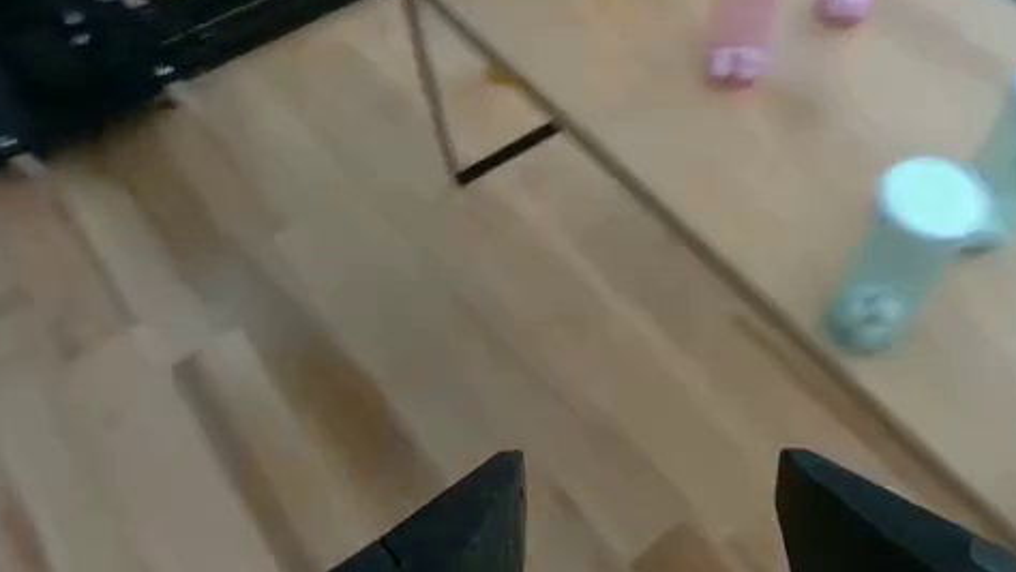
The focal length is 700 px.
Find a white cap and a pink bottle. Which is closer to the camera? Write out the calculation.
White cap: pixel (933, 193), depth ≈ 17.0 cm
Pink bottle: pixel (746, 69), depth ≈ 27.2 cm
Depths: 17.0 < 27.2
Closer to the camera: white cap
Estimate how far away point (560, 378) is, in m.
0.383
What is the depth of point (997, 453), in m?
0.202
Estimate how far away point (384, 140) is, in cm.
46.8
